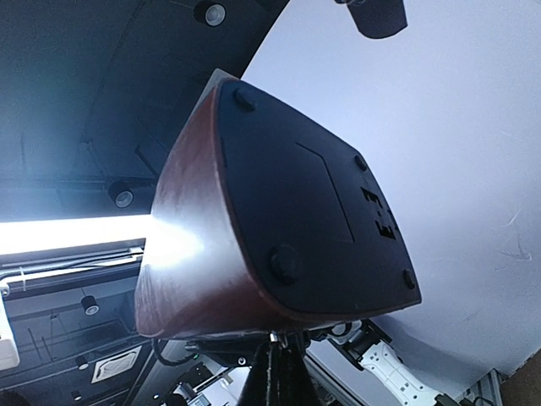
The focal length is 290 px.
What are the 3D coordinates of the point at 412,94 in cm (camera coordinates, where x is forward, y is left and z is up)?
(50.9, -27.9, 21.6)

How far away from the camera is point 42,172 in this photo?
1814 millimetres

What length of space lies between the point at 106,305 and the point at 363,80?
4.051 meters

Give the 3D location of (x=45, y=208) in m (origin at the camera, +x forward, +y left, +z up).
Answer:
(1.954, 2.005, -0.065)

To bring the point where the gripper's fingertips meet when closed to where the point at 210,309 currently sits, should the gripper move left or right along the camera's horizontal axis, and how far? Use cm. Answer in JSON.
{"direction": "left", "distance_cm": 1.9}

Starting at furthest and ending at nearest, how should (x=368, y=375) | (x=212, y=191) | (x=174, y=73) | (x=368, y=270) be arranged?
(x=174, y=73), (x=368, y=375), (x=368, y=270), (x=212, y=191)

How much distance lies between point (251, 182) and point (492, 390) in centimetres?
64.0

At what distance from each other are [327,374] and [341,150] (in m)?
0.648

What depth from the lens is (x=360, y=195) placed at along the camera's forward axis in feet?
0.394

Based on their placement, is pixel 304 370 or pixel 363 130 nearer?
pixel 304 370

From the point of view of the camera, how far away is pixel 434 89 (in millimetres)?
483

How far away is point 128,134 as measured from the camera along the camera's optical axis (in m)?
2.228

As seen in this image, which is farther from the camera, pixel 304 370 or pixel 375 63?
pixel 375 63

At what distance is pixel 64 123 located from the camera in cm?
176.0

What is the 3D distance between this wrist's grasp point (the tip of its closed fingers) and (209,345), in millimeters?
97

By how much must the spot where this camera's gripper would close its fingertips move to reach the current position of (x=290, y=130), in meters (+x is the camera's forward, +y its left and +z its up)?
(0.007, -0.004, 0.079)

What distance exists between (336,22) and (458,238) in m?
0.549

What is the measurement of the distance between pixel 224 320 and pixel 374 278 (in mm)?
53

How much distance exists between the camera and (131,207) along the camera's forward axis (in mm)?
2192

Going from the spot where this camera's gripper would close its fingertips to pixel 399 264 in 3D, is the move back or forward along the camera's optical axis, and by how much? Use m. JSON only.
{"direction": "forward", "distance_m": 0.023}

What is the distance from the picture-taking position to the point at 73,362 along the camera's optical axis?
10.341 ft

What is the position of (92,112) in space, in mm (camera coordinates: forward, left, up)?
(1888, 1443, 698)

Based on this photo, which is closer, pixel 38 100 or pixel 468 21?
pixel 468 21

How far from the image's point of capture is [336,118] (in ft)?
1.959

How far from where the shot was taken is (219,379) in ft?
11.703

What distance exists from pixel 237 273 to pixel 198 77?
261.2 cm

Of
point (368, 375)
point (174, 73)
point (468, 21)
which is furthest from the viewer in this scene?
point (174, 73)
